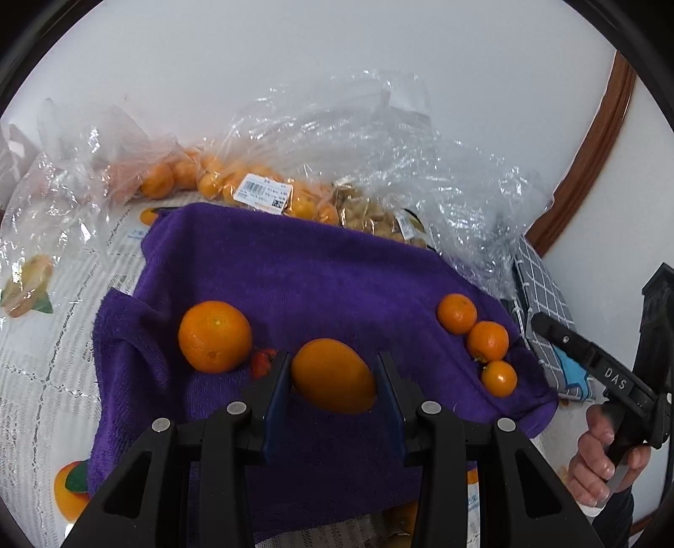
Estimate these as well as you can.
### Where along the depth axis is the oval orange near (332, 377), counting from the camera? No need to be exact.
4 in

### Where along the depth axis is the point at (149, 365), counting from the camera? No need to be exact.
4 in

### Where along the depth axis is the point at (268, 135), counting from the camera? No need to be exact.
10 in

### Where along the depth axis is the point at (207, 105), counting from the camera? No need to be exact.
10 in

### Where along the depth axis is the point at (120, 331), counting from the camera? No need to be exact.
3 in

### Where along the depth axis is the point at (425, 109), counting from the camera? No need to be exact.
12 in

